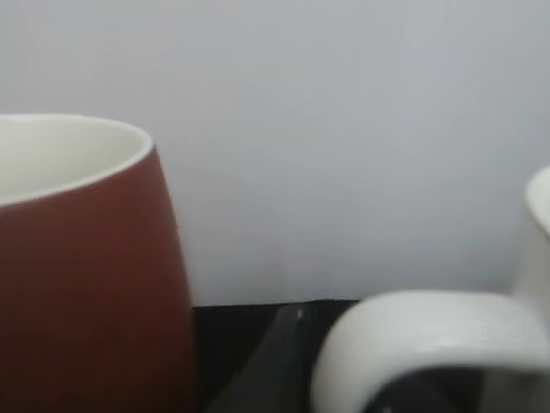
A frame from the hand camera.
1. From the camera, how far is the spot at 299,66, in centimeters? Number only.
27.2
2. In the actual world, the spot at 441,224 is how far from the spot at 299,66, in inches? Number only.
4.3
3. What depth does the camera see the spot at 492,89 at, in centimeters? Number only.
27.3
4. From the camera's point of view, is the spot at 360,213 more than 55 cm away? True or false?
false
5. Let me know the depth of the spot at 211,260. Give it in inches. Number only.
12.5
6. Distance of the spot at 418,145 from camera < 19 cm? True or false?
false
